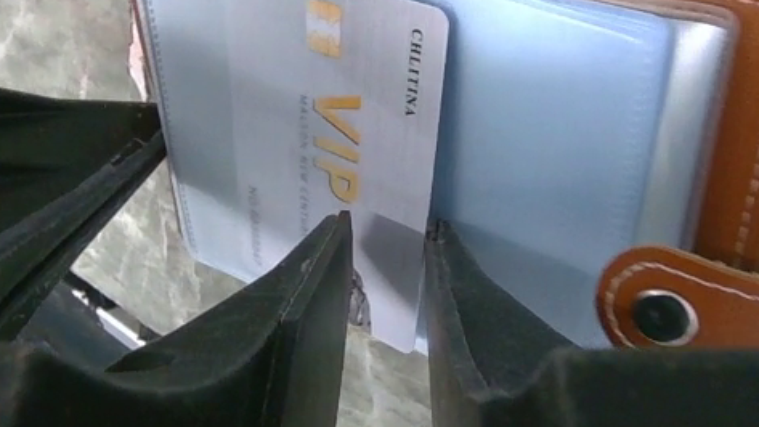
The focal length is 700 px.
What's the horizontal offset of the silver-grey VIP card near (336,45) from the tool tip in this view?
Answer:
Left: 1.0 centimeters
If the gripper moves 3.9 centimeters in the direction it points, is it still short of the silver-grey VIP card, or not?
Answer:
No
